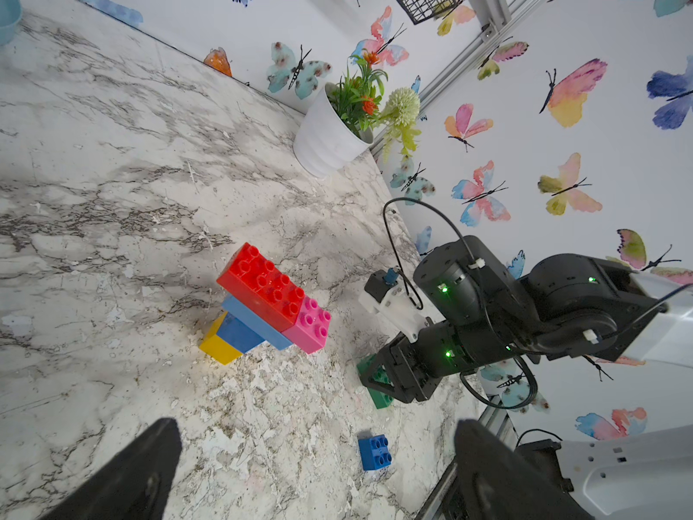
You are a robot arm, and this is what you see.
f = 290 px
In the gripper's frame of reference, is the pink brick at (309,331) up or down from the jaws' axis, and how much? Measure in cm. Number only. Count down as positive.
6.2
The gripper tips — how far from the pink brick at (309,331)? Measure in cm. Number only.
13.9
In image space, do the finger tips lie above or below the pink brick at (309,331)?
below
